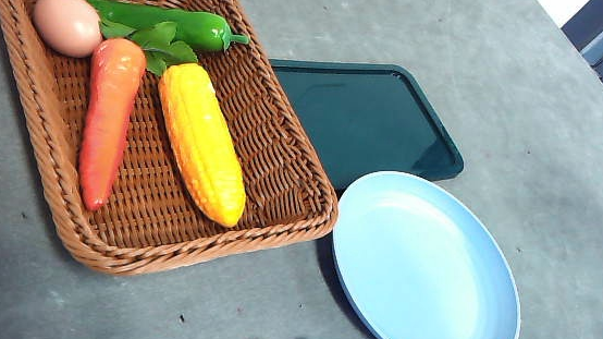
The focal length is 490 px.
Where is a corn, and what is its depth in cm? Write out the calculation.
Pixel: (195, 120)
Opposite edges: (175, 154), (230, 137)
Size in the image = sqrt((230 - 175)^2 + (154 - 137)^2) = 58 px
Physical size: about 4.2 cm
Distance = focal length * physical size / size in the image = 490 * 4.2 / 58 = 35.5 cm
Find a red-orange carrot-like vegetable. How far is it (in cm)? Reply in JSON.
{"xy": [117, 58], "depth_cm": 36.4}
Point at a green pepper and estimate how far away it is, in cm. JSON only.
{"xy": [207, 31], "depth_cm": 41.6}
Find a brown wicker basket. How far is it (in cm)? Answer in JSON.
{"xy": [151, 229], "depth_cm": 35.4}
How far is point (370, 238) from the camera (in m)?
0.460
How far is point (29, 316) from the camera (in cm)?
30.3
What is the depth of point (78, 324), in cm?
31.3
